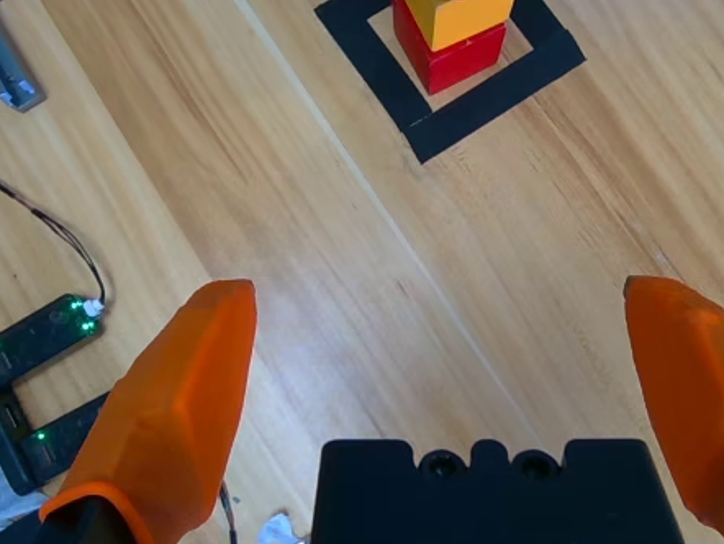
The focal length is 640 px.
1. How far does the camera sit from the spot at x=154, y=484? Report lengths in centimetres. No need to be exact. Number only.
10
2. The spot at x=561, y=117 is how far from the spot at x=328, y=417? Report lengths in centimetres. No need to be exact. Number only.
19
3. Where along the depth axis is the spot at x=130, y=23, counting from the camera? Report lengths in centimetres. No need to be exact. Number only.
35
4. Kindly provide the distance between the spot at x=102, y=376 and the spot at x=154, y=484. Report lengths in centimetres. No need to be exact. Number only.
25
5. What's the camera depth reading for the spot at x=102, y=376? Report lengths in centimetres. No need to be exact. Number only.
33
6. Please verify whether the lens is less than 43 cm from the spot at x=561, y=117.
yes
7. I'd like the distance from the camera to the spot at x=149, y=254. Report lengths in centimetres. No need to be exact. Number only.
33
